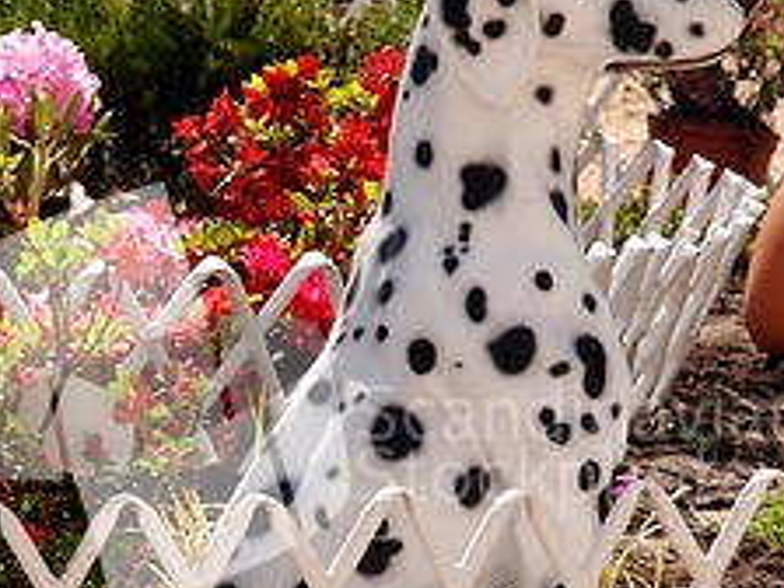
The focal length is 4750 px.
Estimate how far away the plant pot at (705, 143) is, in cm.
1336.4
